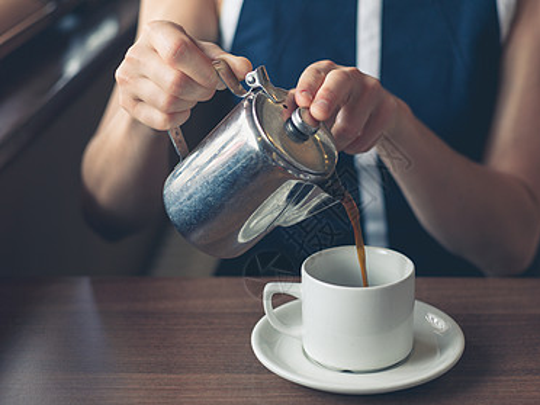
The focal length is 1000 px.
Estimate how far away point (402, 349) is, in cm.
72.4
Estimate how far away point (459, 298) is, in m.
0.86
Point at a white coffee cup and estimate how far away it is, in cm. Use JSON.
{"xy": [352, 308], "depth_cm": 69.7}
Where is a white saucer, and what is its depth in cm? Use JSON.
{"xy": [397, 378], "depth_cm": 70.3}
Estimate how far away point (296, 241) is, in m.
0.83
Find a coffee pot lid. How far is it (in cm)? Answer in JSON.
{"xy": [295, 138], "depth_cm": 68.4}
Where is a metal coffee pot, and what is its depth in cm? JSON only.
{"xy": [250, 170], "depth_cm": 67.9}
